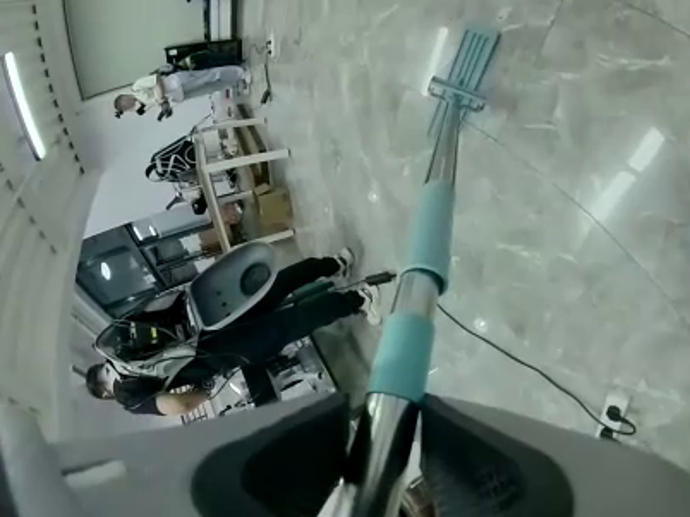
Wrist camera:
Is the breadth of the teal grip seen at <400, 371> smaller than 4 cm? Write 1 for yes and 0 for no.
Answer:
1
